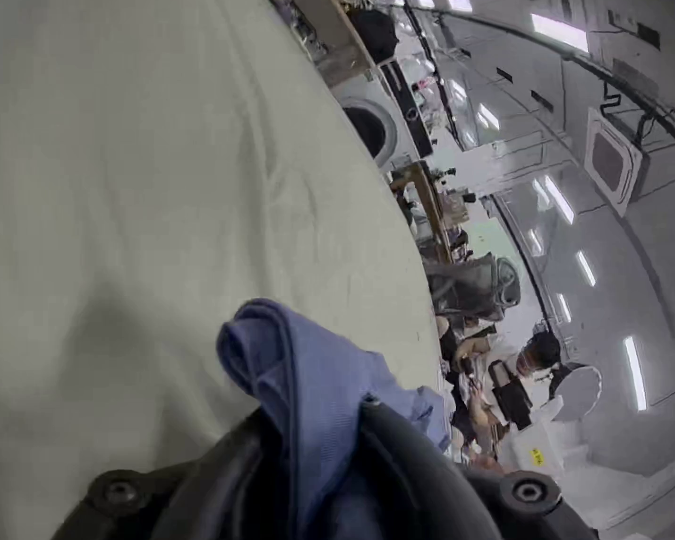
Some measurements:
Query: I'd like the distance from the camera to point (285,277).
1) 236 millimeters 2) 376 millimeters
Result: 1)
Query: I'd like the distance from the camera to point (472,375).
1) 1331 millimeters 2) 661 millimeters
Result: 1)
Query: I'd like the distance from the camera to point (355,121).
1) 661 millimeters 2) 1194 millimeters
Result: 2)
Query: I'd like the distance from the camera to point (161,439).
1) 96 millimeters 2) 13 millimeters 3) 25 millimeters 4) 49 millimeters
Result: 1)
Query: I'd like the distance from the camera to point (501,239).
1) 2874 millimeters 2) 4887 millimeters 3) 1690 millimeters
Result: 2)
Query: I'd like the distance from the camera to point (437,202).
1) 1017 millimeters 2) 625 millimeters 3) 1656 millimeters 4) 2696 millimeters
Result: 3)
